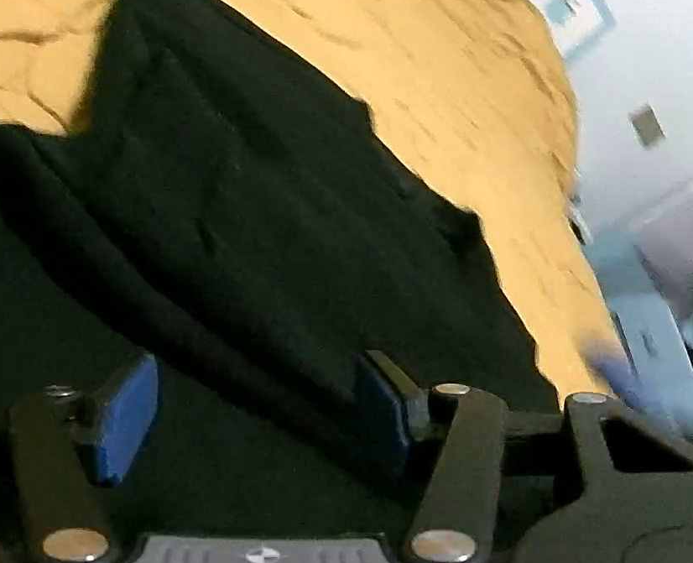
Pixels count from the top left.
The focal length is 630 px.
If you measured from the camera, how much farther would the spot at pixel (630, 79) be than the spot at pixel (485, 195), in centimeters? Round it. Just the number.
123
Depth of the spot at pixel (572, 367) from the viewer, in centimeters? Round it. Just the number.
74
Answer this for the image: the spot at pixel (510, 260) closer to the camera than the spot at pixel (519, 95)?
yep
